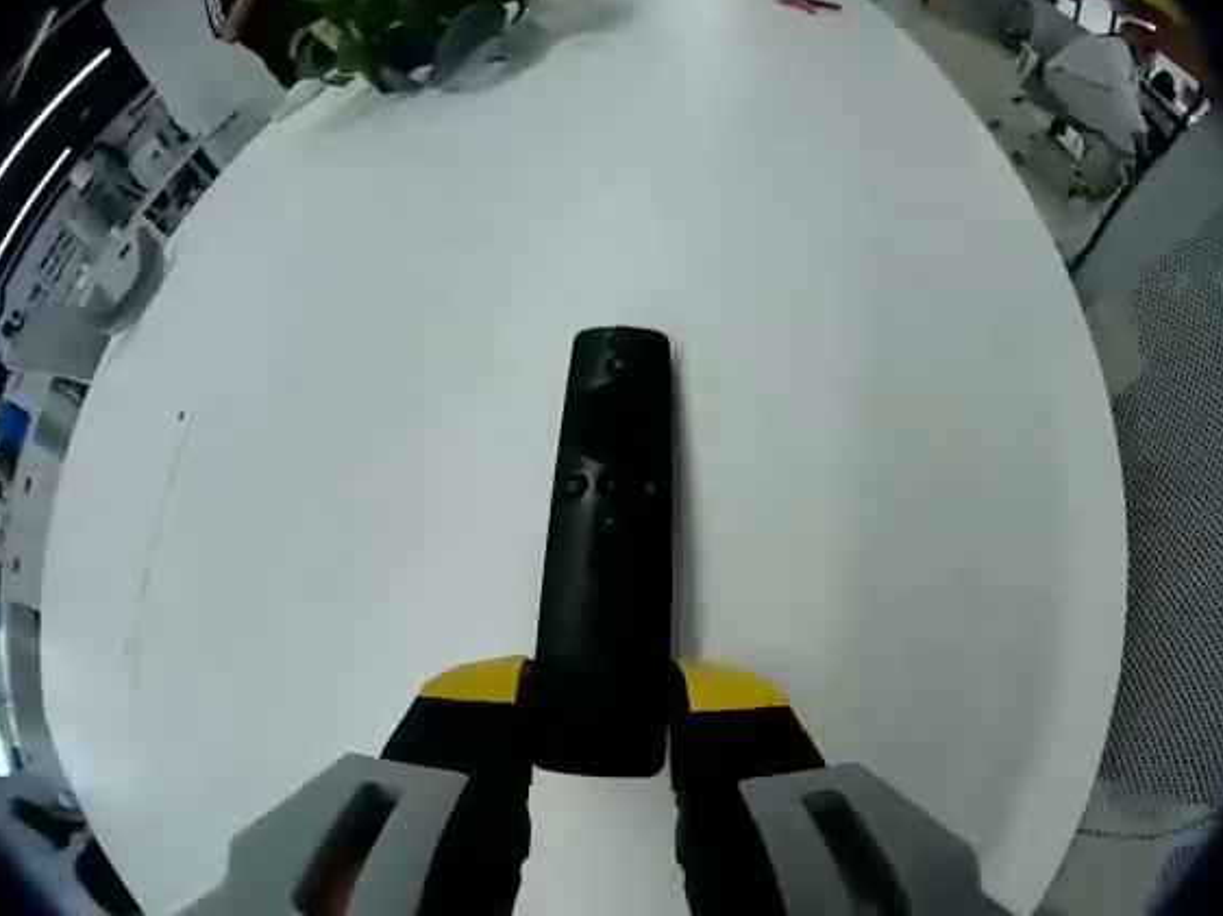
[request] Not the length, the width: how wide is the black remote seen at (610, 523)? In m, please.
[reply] 0.036 m
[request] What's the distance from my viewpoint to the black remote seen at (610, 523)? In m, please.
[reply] 0.124 m
